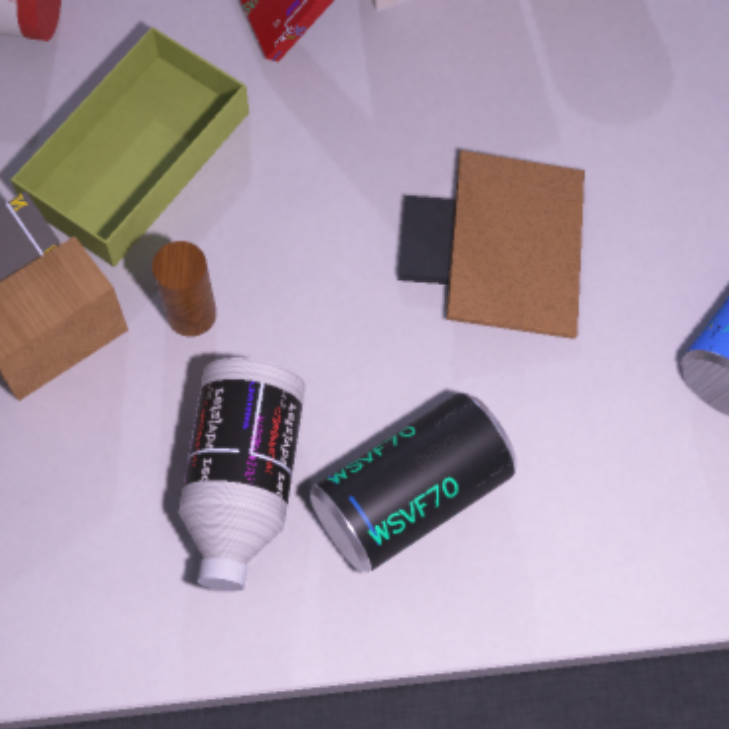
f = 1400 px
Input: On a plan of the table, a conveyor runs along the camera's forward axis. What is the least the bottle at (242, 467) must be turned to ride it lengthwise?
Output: 6°
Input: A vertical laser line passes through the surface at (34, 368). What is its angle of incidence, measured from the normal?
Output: 90°
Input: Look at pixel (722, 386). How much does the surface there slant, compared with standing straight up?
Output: 0°
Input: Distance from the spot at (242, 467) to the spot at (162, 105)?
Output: 32.3cm
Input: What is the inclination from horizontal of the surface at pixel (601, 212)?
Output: 0°
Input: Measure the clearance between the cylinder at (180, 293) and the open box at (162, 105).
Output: 4.9cm
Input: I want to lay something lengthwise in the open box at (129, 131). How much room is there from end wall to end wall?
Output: 15.4cm
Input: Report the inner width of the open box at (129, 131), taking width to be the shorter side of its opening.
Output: 8.3cm
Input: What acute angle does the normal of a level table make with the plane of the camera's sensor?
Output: 66°
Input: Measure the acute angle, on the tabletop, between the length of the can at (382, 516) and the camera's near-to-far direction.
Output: 54°
